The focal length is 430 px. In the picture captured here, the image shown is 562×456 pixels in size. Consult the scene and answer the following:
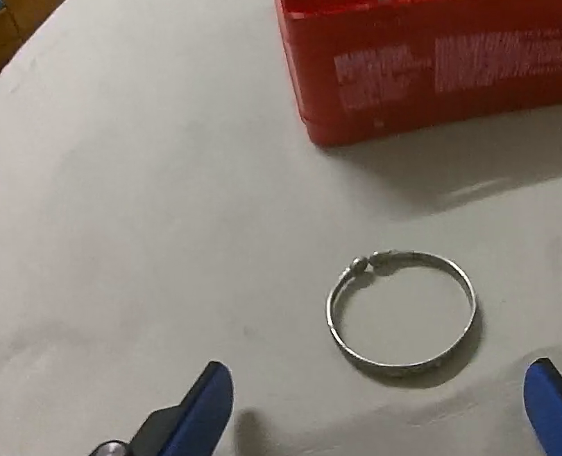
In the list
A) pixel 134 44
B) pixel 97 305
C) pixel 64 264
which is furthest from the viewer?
pixel 134 44

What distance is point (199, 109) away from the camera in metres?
0.246

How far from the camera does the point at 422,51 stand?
0.527ft

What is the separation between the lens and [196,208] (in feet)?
0.626

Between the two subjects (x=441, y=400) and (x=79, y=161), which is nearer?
(x=441, y=400)

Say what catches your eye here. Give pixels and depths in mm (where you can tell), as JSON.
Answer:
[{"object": "red tray", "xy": [488, 82], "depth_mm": 173}, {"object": "silver bangle", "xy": [400, 312]}]

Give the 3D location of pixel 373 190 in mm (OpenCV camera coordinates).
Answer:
(38, -16, 172)

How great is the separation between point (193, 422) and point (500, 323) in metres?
0.098

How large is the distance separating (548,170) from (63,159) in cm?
28.2

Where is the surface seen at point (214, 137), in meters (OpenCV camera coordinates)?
(-0.037, -0.048, 0.223)

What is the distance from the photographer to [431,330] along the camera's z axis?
0.416ft

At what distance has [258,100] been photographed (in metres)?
0.237

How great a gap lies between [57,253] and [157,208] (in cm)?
6.2

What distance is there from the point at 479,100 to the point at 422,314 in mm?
113

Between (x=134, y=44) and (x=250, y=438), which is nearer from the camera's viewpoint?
(x=250, y=438)

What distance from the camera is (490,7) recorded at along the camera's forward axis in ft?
0.475

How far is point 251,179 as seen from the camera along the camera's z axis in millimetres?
194

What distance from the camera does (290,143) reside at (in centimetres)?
20.4
